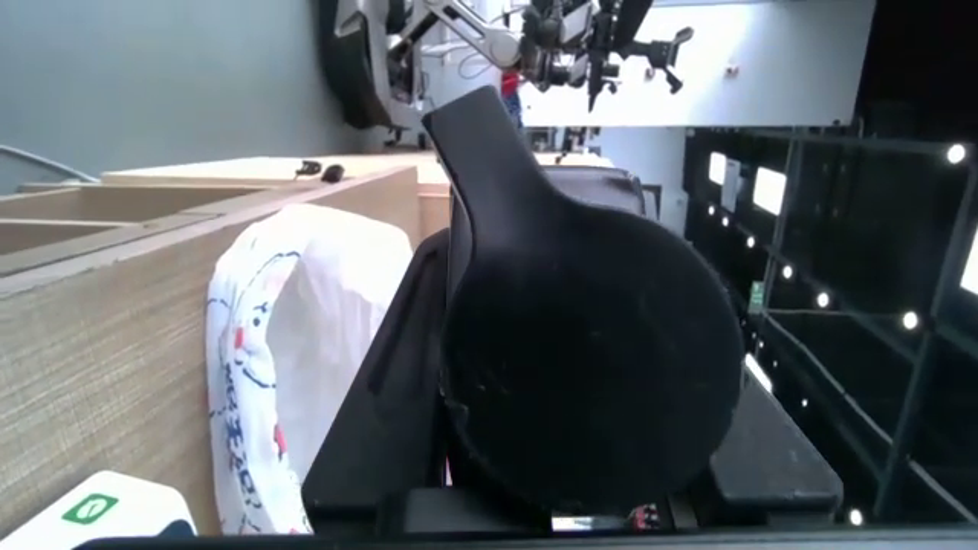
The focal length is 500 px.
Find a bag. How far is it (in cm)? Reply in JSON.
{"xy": [310, 269], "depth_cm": 42.3}
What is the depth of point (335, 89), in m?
1.829
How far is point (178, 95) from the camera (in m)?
1.195
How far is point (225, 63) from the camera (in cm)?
133.8
